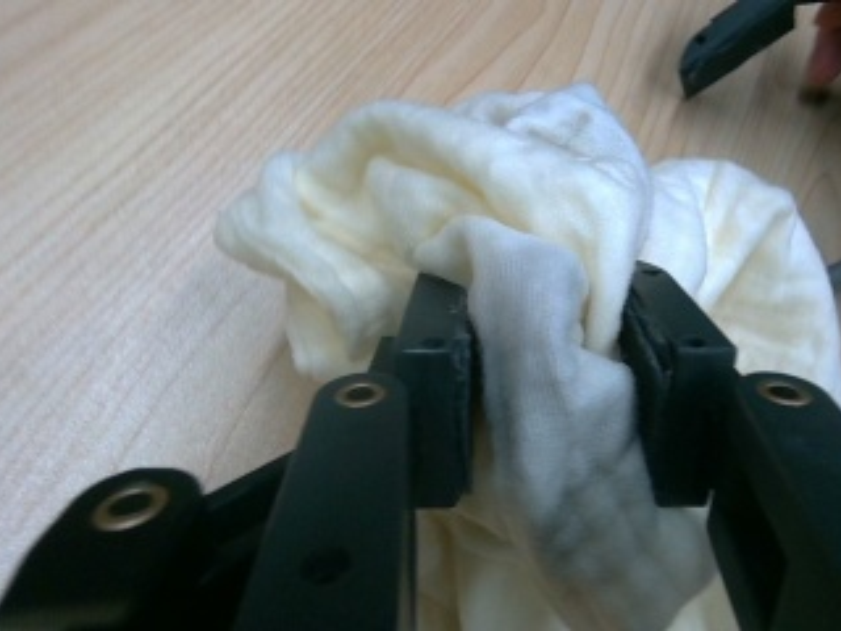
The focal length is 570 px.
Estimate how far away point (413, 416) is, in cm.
7.6
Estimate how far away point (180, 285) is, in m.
0.127
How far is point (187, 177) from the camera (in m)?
0.139
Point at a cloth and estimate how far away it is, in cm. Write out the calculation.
Location: (498, 193)
Opposite edges: (446, 111), (701, 588)
Span in pixels = sqrt((701 - 446)**2 + (588 - 111)**2) = 541 px
True span ~ 8.6 cm
Depth = focal length * true span / span in pixels = 570 * 8.6 / 541 = 9.1 cm
